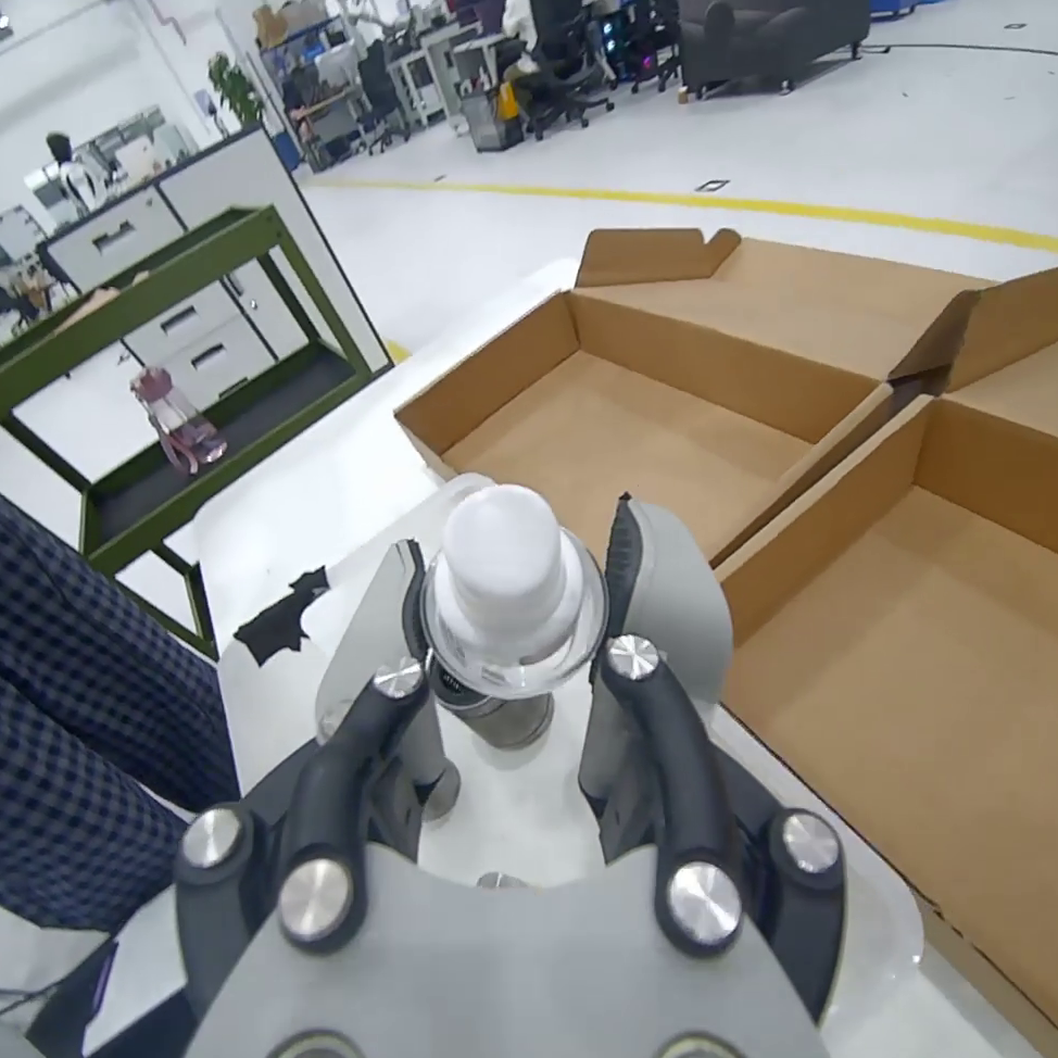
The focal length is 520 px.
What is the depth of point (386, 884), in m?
0.060
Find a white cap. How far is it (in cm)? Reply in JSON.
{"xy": [511, 582], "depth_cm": 8.5}
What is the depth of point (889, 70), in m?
2.602
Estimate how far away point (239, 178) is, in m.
1.559
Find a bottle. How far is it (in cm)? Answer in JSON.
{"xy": [191, 443], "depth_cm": 111.5}
